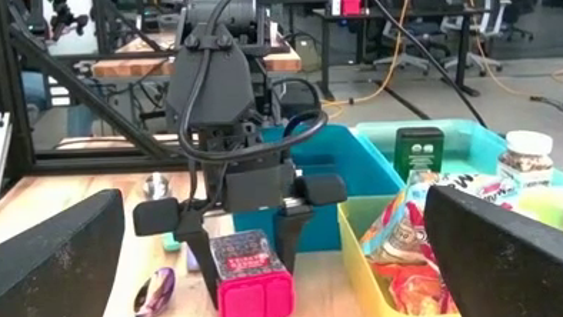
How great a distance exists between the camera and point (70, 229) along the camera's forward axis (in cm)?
8.1

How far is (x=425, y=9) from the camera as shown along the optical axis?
14.703ft

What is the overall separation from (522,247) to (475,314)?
0.070 feet

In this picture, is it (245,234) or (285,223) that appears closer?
(285,223)

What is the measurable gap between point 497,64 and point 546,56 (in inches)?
24.39

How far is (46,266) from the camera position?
0.069 m

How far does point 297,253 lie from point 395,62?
4.583m

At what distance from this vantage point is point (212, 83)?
334mm

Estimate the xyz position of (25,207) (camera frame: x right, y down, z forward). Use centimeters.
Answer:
(-35.3, 6.8, 61.4)

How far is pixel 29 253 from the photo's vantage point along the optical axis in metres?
0.071

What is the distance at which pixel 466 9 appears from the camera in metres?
4.436

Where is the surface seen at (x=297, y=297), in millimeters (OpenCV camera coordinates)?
(14, 132, 452)

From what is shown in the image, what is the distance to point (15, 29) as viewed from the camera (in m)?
0.629

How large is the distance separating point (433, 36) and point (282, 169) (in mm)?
4869

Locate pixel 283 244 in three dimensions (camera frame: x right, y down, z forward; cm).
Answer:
(0.1, 7.8, 42.8)

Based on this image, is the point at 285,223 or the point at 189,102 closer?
the point at 189,102

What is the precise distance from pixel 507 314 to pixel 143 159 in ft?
2.279

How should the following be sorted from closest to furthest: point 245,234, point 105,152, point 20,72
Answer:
point 245,234 < point 20,72 < point 105,152

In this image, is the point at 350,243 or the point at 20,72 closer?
the point at 350,243

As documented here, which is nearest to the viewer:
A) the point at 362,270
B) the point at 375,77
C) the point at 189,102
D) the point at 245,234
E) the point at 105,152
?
the point at 189,102

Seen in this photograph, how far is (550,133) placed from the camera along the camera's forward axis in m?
3.387

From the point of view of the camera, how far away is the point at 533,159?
532 mm

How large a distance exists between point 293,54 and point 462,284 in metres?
1.772
